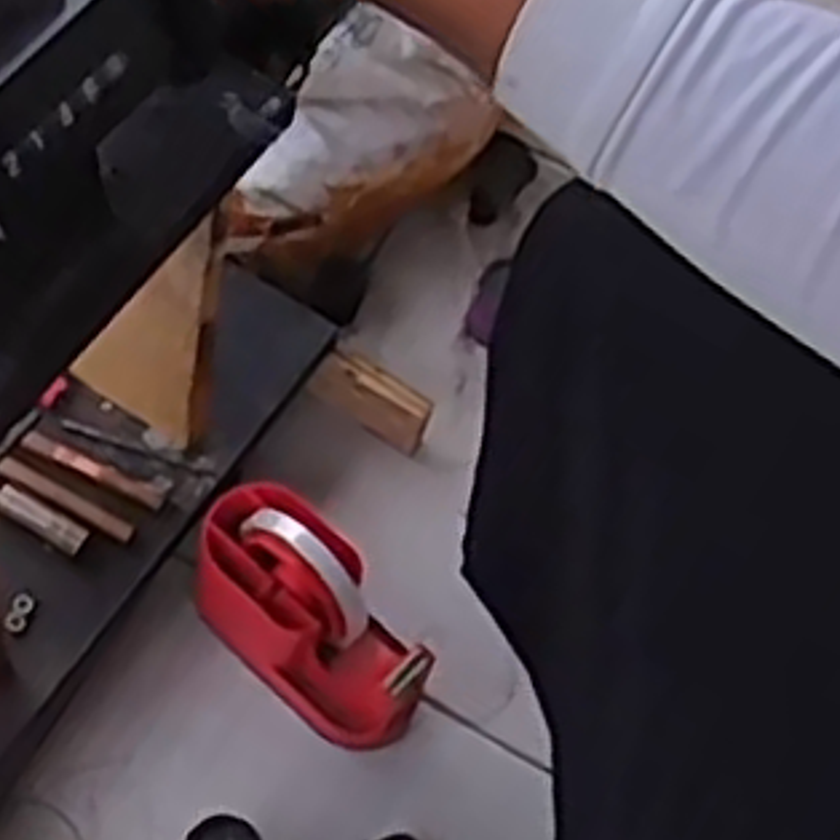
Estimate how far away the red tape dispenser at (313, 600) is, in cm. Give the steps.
Edge pixels: (206, 512), (411, 717)
Actual size ≈ 16.1 cm
Size in pixels = √((411 − 206)² + (717 − 512)²) = 290 px
Focal length ≈ 1530 px
Depth = focal length × actual size / size in pixels = 1530 × 16.1 / 290 = 84.9 cm
